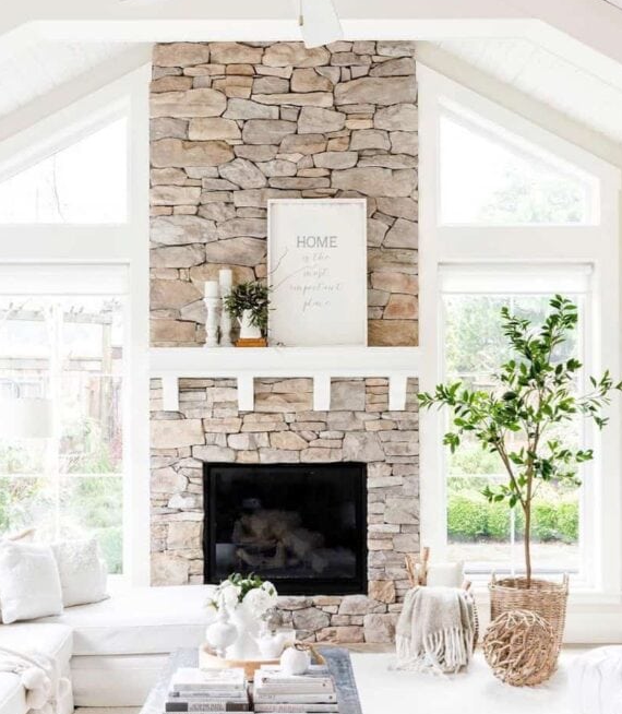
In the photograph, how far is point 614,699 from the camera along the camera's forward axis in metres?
3.75

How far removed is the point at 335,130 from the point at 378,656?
2.99 meters

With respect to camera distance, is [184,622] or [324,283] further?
[324,283]

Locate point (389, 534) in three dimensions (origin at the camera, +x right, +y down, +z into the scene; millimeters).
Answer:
(448, 1020, 6141)

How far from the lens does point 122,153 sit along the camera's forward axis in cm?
626

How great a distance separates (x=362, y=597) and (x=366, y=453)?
2.73 ft

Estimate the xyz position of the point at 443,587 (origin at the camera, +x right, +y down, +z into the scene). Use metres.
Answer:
(0.72, 1.25, 5.80)

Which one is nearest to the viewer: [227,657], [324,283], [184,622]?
[227,657]

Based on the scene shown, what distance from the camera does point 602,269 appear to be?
6251mm

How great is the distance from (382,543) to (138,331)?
1.88 metres

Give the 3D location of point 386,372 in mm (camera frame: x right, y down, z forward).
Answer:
(433, 89, 6057)

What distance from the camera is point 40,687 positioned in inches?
160

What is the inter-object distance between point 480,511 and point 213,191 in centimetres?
248

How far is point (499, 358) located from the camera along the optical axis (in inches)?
251

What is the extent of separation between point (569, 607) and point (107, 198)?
3621 millimetres

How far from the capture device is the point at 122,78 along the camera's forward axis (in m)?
6.15

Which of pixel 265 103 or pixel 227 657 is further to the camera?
pixel 265 103

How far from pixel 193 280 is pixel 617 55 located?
2724 millimetres

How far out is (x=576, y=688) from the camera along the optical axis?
14.6ft

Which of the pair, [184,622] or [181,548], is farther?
[181,548]

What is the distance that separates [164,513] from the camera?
20.0 feet

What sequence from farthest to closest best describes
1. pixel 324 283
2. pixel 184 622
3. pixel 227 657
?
1. pixel 324 283
2. pixel 184 622
3. pixel 227 657

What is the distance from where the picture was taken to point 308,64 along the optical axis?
614 centimetres
